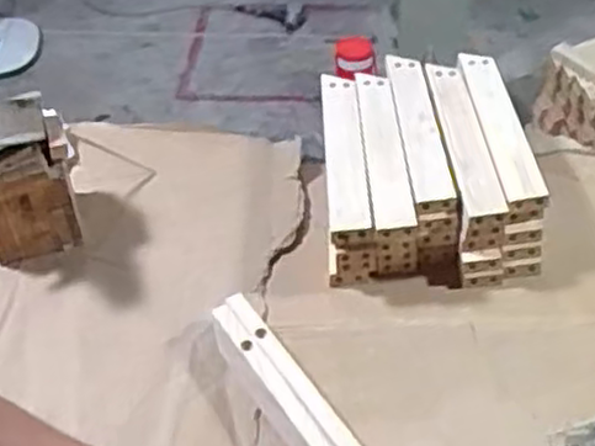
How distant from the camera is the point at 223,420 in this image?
2.860 ft

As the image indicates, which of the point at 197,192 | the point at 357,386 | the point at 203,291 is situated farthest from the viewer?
the point at 197,192

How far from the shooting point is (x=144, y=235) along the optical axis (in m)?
1.074

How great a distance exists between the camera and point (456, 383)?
0.894 meters

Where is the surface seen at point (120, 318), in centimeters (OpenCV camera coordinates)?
(-20.3, 10.8, 97.8)

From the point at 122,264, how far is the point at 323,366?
0.299m

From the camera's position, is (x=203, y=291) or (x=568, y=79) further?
(x=568, y=79)

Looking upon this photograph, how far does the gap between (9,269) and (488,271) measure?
58.1 cm

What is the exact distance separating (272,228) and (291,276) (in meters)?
0.074

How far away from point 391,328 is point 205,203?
12.12 inches

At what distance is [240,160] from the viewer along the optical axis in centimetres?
115.5

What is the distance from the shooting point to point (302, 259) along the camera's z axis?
104.5 cm

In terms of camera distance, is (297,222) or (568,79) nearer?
(297,222)

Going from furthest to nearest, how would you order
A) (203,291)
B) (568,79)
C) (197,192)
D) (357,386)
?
1. (568,79)
2. (197,192)
3. (203,291)
4. (357,386)

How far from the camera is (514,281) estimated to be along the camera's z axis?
0.992 m

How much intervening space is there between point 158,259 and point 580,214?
0.524m

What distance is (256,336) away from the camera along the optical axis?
894mm

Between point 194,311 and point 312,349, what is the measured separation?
0.143 meters

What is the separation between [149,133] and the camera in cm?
120.9

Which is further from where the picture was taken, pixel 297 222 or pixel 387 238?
pixel 297 222

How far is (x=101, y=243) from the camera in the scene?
1.075 metres

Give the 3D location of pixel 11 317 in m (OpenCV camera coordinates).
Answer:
(-0.331, 0.109, 0.983)

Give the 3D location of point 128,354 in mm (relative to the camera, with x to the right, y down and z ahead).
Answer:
(-186, 144, 945)
